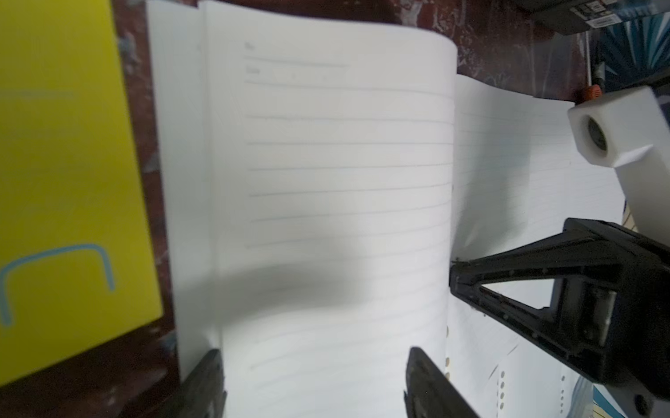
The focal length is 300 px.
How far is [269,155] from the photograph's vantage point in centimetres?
10.2

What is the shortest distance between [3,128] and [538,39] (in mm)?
378

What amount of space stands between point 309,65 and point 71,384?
0.11 m

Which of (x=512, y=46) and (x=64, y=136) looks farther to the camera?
(x=512, y=46)

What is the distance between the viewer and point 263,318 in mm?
110

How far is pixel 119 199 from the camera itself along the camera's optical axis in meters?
0.07

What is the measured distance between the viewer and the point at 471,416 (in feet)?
0.24

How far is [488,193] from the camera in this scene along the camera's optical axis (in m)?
0.23

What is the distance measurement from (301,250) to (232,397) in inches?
2.07

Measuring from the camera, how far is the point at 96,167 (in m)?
0.07

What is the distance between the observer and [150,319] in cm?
8.0

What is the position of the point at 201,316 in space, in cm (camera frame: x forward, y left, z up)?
(9.3, 4.2, -3.2)

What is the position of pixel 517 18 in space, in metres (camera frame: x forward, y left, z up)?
(0.250, -0.150, 0.148)

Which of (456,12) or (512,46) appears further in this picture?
(512,46)

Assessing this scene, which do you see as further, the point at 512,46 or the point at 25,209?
the point at 512,46

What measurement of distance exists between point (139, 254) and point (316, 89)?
0.252ft

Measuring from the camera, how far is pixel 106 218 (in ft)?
0.23

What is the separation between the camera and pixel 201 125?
86mm

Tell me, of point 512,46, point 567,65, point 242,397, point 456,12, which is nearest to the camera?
point 242,397

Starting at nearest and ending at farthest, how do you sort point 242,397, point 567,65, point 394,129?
1. point 242,397
2. point 394,129
3. point 567,65

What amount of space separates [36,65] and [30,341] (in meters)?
0.06

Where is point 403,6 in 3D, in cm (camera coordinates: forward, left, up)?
(14.4, -3.3, 9.3)

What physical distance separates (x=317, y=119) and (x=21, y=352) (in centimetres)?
9.9
